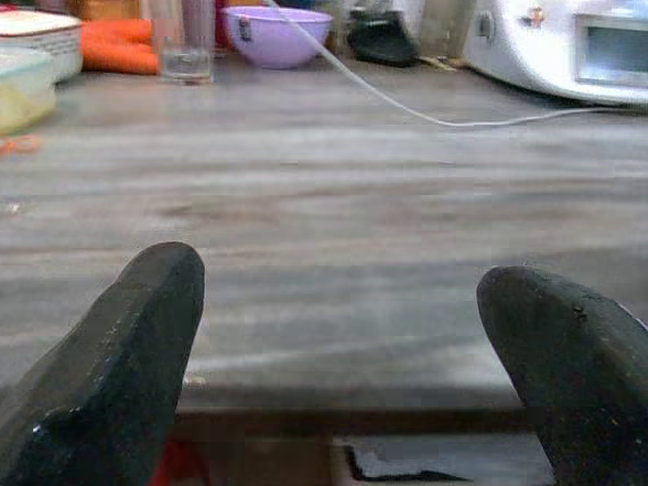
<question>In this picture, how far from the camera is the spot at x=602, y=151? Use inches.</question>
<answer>13.9 inches</answer>
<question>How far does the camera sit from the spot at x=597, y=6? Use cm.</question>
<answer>48.9 centimeters</answer>
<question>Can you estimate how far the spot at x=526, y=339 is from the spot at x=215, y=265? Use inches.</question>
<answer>5.3 inches</answer>
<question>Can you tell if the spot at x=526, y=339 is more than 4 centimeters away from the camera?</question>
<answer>yes</answer>
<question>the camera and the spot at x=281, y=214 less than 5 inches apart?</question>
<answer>no</answer>
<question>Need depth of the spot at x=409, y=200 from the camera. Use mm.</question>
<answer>255 millimeters</answer>
